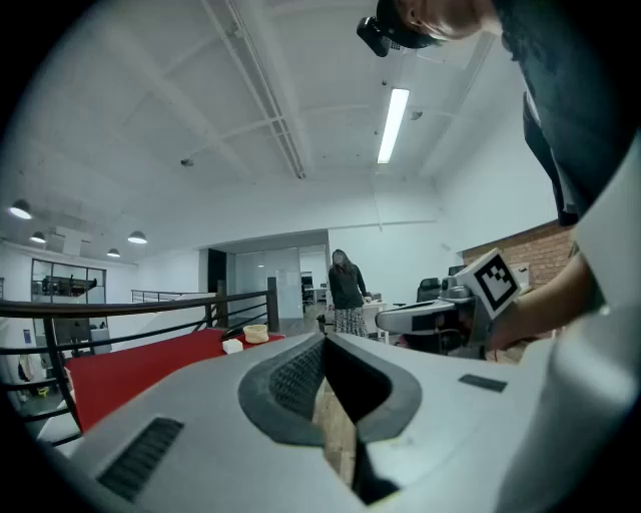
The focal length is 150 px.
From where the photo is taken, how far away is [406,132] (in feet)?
6.35

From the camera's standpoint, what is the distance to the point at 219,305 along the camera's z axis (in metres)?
3.16

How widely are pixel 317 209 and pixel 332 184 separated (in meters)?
0.67

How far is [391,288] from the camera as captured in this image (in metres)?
2.73

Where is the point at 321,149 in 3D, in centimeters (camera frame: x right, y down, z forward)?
(-5.3, -206.8, 254.1)

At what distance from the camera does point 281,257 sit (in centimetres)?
520.5

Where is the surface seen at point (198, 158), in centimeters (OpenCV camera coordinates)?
(-267.8, -211.9, 234.3)

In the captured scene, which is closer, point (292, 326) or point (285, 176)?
point (285, 176)

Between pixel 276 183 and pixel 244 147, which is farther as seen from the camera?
pixel 276 183

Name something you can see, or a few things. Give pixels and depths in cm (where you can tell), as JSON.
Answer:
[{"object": "packet", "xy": [233, 347], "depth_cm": 74.0}, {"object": "container", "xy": [256, 332]}]

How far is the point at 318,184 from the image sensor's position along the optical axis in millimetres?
3178

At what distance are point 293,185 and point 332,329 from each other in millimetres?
3371

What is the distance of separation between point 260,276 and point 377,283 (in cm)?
411.3

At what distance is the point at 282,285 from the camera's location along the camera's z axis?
16.624 feet

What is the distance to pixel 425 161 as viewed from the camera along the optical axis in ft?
7.97

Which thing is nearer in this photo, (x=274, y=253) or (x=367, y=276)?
(x=367, y=276)

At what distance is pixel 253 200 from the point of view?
10.968 feet

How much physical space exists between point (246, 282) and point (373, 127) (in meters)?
5.85
